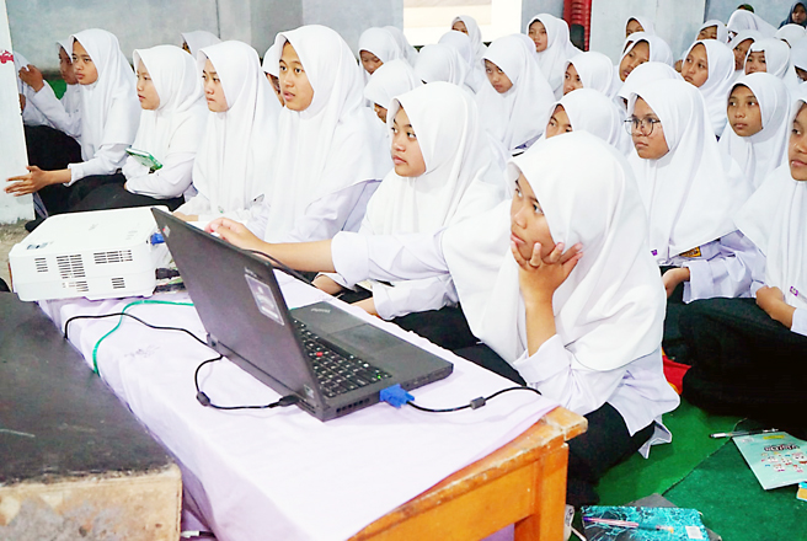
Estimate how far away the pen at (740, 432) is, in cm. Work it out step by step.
Edges: (710, 437), (777, 429)
Physical span parallel to the image plane: about 19.3 cm
Apparent span = sqrt((777 - 710)^2 + (437 - 429)^2) = 67 px
Focal length: about 760 px
Distance = focal length * physical span / apparent span = 760 * 19.3 / 67 = 218.9 cm
